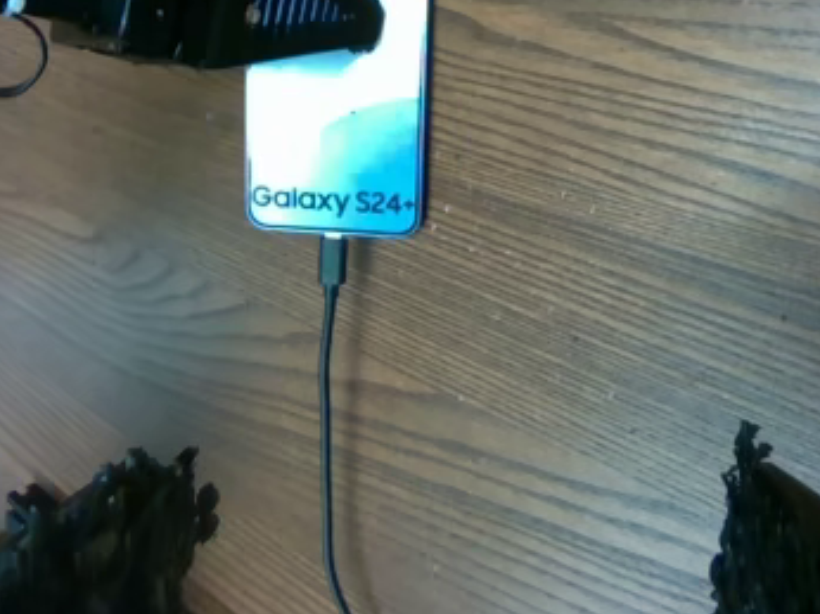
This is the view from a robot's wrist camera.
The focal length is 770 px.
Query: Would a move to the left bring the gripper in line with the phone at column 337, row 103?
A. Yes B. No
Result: A. Yes
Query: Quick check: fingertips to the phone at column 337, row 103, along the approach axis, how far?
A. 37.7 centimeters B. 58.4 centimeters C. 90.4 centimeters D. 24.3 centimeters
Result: D. 24.3 centimeters
